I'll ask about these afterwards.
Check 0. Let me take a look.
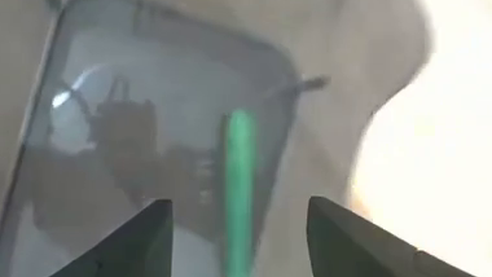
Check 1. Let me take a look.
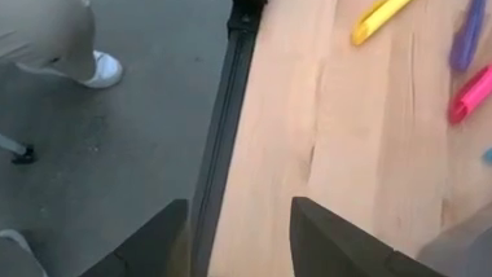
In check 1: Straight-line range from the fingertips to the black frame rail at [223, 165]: 197 mm.
